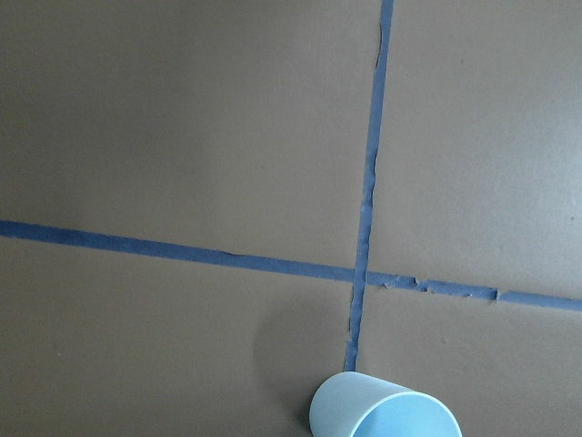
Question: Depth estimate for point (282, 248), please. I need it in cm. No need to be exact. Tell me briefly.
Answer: Looks like 30 cm.

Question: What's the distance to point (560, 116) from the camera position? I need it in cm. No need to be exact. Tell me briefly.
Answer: Approximately 38 cm.

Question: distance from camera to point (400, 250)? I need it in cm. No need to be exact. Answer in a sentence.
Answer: I'd estimate 33 cm.

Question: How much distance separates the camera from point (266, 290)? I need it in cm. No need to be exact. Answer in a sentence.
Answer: The camera is 30 cm from point (266, 290).

